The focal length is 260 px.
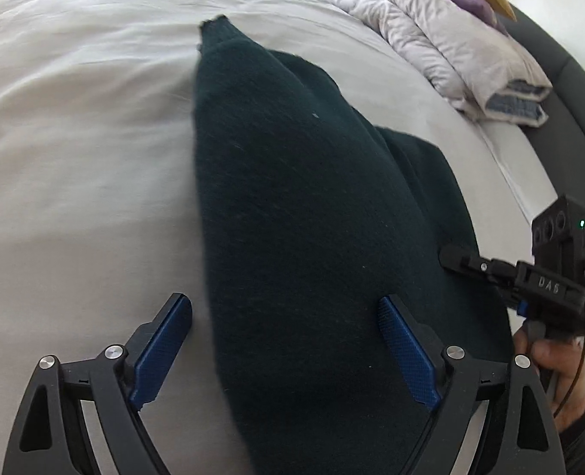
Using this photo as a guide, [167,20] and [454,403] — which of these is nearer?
[454,403]

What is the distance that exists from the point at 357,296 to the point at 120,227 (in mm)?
134

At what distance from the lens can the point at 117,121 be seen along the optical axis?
0.157 meters

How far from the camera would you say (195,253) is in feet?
0.484

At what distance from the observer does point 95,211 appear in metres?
0.127

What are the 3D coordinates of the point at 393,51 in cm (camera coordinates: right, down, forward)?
(33.9, -60.4, 67.7)

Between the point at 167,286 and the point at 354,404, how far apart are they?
114 millimetres

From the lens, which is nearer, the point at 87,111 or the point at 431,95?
the point at 87,111

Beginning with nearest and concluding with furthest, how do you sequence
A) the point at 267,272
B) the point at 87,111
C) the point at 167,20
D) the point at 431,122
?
the point at 267,272 → the point at 87,111 → the point at 167,20 → the point at 431,122

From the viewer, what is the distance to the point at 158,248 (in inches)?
5.44

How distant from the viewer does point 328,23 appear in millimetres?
520

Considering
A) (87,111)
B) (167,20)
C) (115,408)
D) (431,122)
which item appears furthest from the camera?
(431,122)

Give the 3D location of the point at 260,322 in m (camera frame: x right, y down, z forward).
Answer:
(-0.013, 0.035, 0.107)

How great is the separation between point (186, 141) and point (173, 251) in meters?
0.087

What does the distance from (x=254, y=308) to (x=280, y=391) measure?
4.0 cm

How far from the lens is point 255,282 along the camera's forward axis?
111mm

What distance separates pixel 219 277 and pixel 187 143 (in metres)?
0.116

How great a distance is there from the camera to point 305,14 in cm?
48.7

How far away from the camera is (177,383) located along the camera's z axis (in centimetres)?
11.2

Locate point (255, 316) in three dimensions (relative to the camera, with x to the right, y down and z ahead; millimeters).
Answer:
(-15, 33, 108)

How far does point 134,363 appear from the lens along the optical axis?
0.066 m

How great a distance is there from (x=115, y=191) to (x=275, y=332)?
0.126 m

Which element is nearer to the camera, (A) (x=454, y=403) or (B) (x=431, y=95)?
(A) (x=454, y=403)
